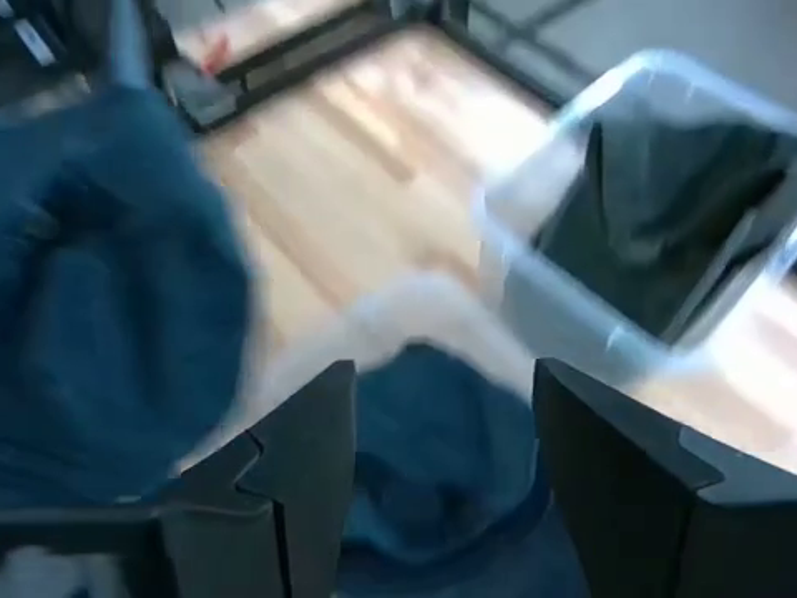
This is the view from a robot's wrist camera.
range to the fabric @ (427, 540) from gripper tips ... 293 mm
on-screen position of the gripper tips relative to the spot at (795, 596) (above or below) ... above
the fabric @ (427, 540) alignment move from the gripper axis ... right 4 mm, then down 224 mm
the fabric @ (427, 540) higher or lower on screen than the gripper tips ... lower
